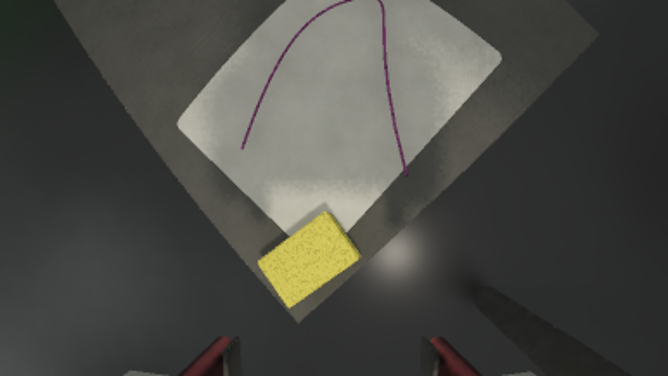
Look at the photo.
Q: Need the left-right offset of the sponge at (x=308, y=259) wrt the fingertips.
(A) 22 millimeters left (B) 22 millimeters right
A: A
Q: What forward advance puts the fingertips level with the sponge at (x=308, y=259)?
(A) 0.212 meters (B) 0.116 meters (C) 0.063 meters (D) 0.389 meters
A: A
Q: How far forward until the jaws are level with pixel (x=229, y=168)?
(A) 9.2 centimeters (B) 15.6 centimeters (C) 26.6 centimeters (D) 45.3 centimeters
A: C
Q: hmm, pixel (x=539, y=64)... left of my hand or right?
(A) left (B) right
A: B
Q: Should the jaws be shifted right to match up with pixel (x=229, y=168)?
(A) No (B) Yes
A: A
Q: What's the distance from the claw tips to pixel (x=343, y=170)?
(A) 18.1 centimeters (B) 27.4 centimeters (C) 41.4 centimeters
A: B
